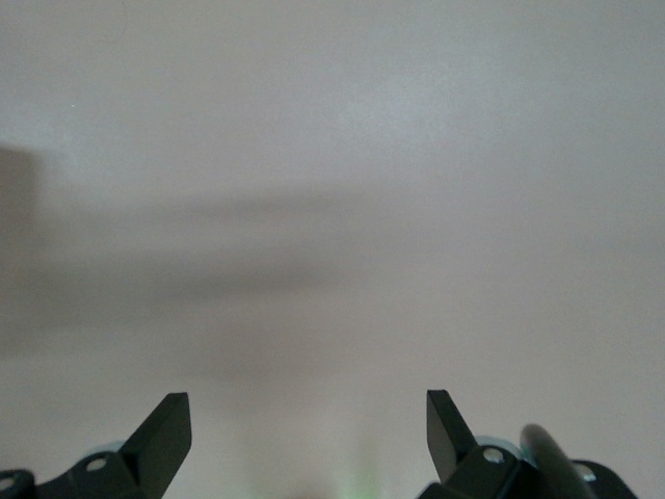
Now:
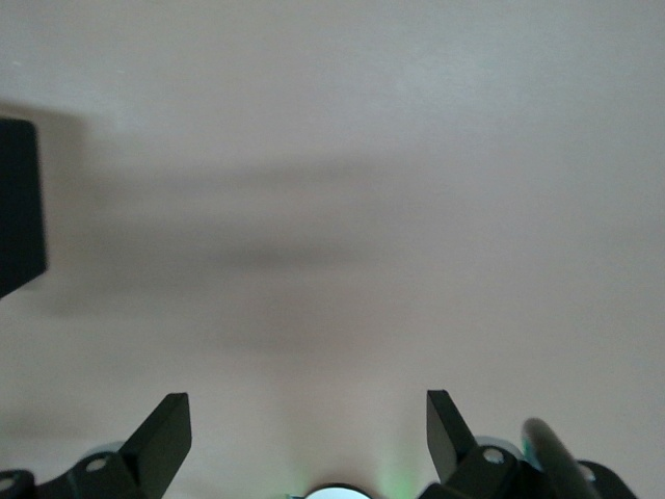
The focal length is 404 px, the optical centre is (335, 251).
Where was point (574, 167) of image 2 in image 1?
[501, 192]
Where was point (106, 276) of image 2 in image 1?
[56, 308]
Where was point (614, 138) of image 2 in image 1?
[533, 166]
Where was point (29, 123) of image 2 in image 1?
out of view
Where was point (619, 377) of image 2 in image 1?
[557, 384]
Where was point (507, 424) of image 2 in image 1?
hidden
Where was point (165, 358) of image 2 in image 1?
[119, 390]
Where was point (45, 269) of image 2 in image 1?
out of view
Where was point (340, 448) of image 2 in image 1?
[300, 473]
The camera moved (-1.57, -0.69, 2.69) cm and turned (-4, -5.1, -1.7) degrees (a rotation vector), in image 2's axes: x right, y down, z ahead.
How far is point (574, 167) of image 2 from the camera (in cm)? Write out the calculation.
Match in image 1: (501, 192)
Lens distortion: small
Without the rotation = (501, 192) rotated by (4, 5.1, 1.7) degrees = (549, 165)
Parallax in x = 549 - 574 = -25 px
Pixels from centre = 549 - 335 = 214 px
Depth = (focal length * move right - pixels from centre * move ahead) / parallax = (404 * (-1.57) - 214 * 2.69) / (-25) = (-634.28 - 575.66) / (-25) = -1209.94 / (-25) = 48.4 cm
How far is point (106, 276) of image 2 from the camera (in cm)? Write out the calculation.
Match in image 1: (56, 308)
Lens distortion: small
Without the rotation = (56, 308) rotated by (4, 5.1, 1.7) degrees = (107, 270)
Parallax in y = 270 - 276 = -6 px, too small to triangulate
Estimated depth ≈ 60.3 cm
